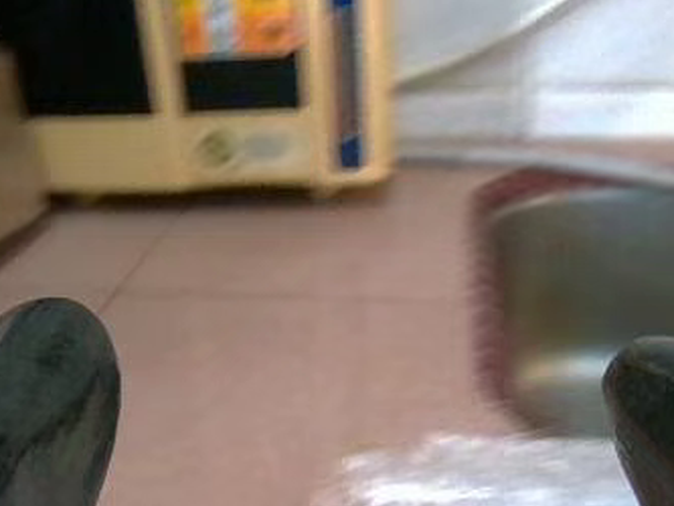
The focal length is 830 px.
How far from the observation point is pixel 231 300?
1.332 ft

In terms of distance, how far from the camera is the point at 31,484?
7.1 centimetres

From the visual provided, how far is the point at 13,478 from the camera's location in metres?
0.067

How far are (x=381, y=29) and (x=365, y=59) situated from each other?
18 mm

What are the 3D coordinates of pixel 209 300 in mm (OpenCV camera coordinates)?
(-64, 24, 407)

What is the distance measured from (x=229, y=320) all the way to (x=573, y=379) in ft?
0.963

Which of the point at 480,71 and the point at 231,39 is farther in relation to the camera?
the point at 480,71

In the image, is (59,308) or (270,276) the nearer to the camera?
(59,308)

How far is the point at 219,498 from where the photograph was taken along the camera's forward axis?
0.272m

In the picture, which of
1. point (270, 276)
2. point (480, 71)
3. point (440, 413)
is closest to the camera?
point (440, 413)

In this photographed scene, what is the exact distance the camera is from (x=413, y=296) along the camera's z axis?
1.323 feet

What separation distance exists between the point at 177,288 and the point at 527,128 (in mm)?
328

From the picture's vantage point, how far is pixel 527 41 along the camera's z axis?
0.604 metres

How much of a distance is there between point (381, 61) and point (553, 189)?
0.164m

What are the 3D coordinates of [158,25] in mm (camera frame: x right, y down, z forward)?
(-98, -124, 456)

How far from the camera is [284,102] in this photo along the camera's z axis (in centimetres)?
46.8

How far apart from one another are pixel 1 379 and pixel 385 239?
1.288 ft

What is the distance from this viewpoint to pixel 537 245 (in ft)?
1.807

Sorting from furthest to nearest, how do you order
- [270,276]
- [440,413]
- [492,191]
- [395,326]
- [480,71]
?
[480,71] → [492,191] → [270,276] → [395,326] → [440,413]

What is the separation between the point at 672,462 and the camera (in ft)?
0.291

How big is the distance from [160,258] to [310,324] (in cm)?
11.6

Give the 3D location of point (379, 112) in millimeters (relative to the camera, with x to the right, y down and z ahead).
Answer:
(24, -79, 475)

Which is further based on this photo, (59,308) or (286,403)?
(286,403)
